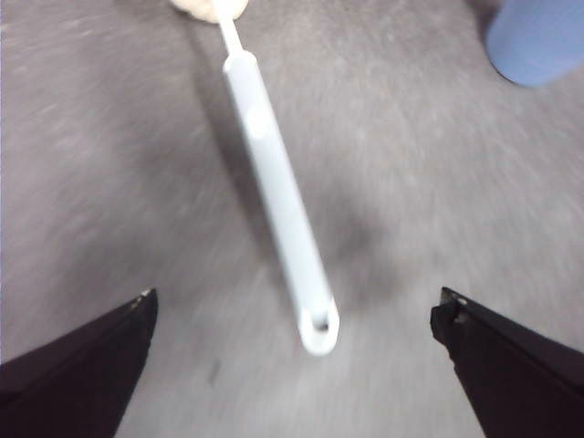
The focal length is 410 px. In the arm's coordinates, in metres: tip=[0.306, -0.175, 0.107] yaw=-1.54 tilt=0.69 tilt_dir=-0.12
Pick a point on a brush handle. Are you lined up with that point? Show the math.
Brush handle: pixel (317, 315)
Spot straight below the gripper: (277, 325)
Gap right in the picture ≈ 0.021 m
Gap up in the picture ≈ 0.005 m
Picture right, in the arm's axes = (cos(yaw), sin(yaw)) = (cos(-1.54), sin(-1.54)) = (0.031, -1.000)
Picture up, in the arm's axes = (-sin(yaw), cos(yaw)) = (1.000, 0.031)
Move = gap right * picture right + gap up * picture up = 0.021 * (0.031, -1.000) + 0.005 * (1.000, 0.031) = (0.006, -0.021) m
Target = tip + move = (0.306, -0.175) + (0.006, -0.021) = (0.312, -0.196) m
Distance to move = sqrt(0.006^2 + (-0.021)^2) = 0.022 m
Lined up (within 0.02 m)? 0.022 >= 0.02, so no
